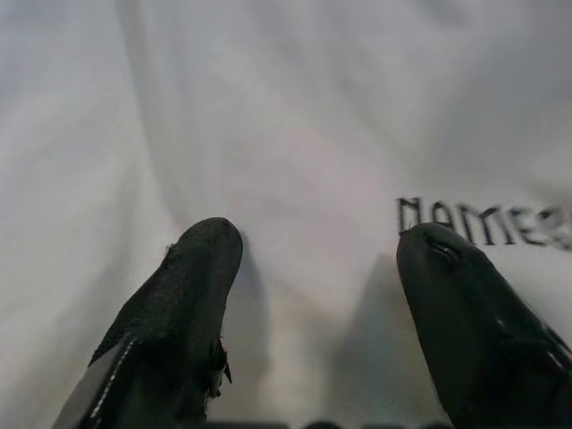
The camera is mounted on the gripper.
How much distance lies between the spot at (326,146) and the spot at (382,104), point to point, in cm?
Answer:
Going straight from the spot at (326,146) to the spot at (382,104) covers 2.7 centimeters.
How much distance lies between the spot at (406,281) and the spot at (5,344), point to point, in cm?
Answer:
Going straight from the spot at (406,281) to the spot at (5,344) covers 10.7 centimeters.
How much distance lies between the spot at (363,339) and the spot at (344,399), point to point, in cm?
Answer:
Going straight from the spot at (363,339) to the spot at (344,399) covers 1.6 centimeters.
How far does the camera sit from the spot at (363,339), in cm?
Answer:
The spot at (363,339) appears at a camera distance of 10.1 centimeters.
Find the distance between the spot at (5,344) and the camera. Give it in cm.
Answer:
The camera is separated from the spot at (5,344) by 9.5 centimeters.
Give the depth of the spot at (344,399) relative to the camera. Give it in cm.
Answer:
From the lens, the spot at (344,399) is about 9.5 centimeters away.
